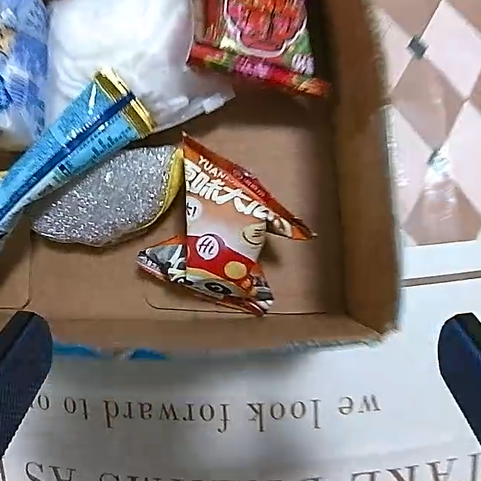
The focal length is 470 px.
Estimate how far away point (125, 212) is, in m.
0.250
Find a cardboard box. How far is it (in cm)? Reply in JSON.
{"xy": [320, 152], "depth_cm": 27.8}
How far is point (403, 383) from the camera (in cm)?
25.4
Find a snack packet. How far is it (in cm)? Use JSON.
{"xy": [231, 210], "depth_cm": 21.1}
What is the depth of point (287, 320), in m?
0.241
